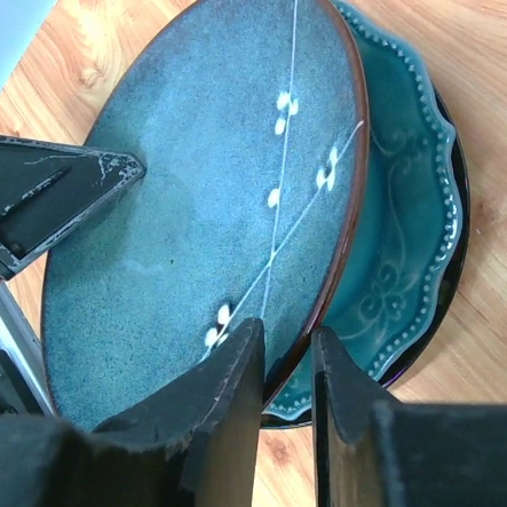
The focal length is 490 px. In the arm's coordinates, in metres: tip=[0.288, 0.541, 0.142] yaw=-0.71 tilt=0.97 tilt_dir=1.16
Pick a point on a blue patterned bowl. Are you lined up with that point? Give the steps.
Blue patterned bowl: pixel (409, 223)
Spot straight below the gripper: (295, 329)
Gap right in the image ≈ 0.023 m
Gap up in the image ≈ 0.039 m
Image right, in the arm's axes = (cos(yaw), sin(yaw)) = (cos(-0.71), sin(-0.71)) = (0.758, -0.652)
Image up, in the arm's axes = (-sin(yaw), cos(yaw)) = (0.652, 0.758)
Move = gap right * image right + gap up * image up = 0.023 * (0.758, -0.652) + 0.039 * (0.652, 0.758) = (0.043, 0.015) m
Goal = tip + move = (0.288, 0.541) + (0.043, 0.015) = (0.331, 0.556) m
Length of the move = sqrt(0.043^2 + 0.015^2) = 0.046 m
Lined up (within 0.02 m)? 0.046 >= 0.02, so no
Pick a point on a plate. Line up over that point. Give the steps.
Plate: pixel (218, 246)
Spot straight below the gripper: (295, 329)
Gap right in the image ≈ -0.050 m
Gap up in the image ≈ 0.030 m
Image right, in the arm's axes = (cos(yaw), sin(yaw)) = (cos(-0.71), sin(-0.71)) = (0.758, -0.652)
Image up, in the arm's axes = (-sin(yaw), cos(yaw)) = (0.652, 0.758)
Move = gap right * image right + gap up * image up = -0.050 * (0.758, -0.652) + 0.030 * (0.652, 0.758) = (-0.018, 0.055) m
Goal = tip + move = (0.288, 0.541) + (-0.018, 0.055) = (0.270, 0.596) m
Length of the move = sqrt((-0.018)^2 + 0.055^2) = 0.058 m
Lined up before the move (within 0.02 m)? 0.058 >= 0.02, so no
